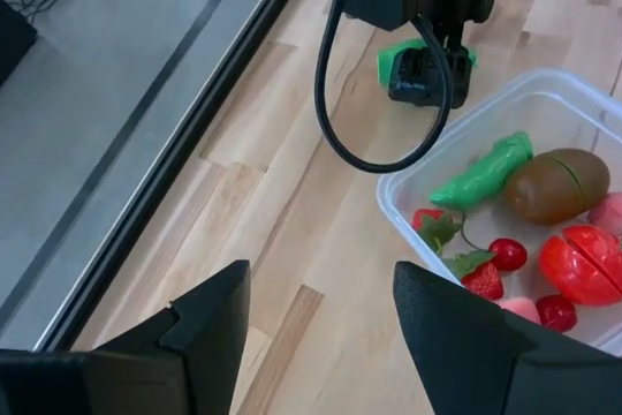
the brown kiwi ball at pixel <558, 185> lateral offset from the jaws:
Right by 18 centimetres
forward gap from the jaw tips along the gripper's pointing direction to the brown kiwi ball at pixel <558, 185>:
16 centimetres
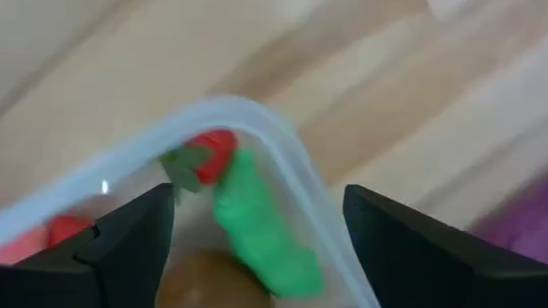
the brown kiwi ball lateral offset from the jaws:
Left by 2 centimetres
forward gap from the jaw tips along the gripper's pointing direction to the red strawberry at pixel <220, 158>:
4 centimetres
